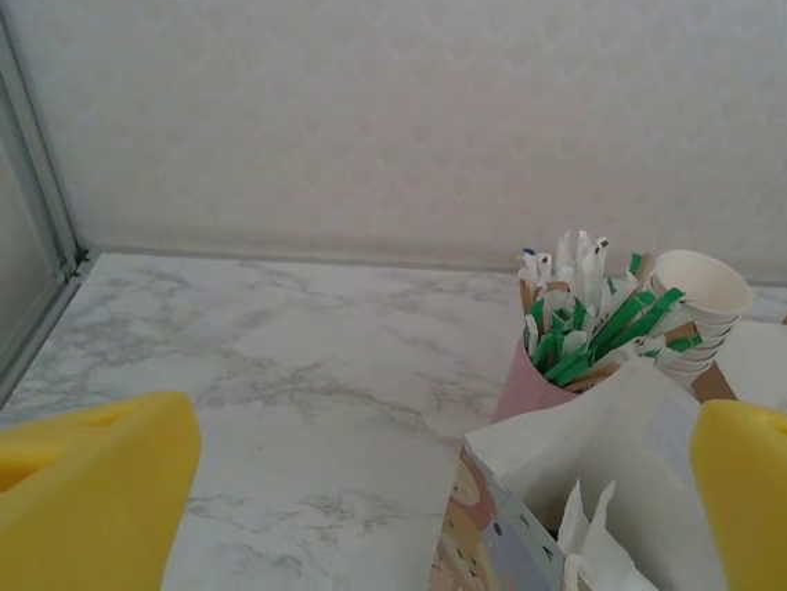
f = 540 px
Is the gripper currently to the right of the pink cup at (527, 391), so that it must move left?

No

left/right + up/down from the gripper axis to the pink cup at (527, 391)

Right: 2.6 inches, down: 9.4 inches

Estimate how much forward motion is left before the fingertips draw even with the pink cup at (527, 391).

Approximately 10.4 inches

